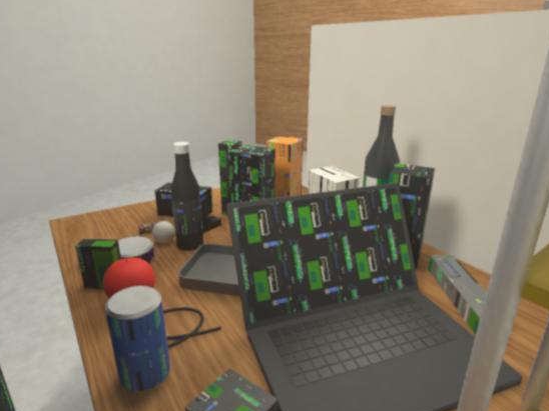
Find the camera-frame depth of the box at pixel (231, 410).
44.3 centimeters
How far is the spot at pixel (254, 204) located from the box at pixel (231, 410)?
29.6 centimeters
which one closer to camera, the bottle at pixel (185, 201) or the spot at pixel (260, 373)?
The spot at pixel (260, 373)
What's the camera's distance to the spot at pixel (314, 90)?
128.6 centimeters
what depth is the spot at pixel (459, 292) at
64.3 centimeters
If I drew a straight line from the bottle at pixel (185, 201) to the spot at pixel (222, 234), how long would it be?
15.4 centimeters
